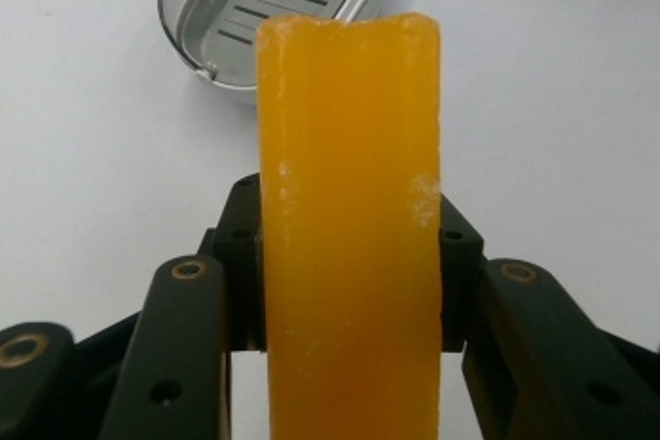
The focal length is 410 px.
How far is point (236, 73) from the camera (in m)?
0.203
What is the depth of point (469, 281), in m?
0.081
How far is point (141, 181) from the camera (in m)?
0.242
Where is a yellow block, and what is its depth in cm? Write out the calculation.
Location: (349, 91)
Endpoints: (265, 230), (437, 229)
Apparent size = sqrt((437 - 265)^2 + (230 - 229)^2) = 172 px
True size: about 3.2 cm
Distance from the camera = focal length * true size / apparent size = 410 * 3.2 / 172 = 7.6 cm
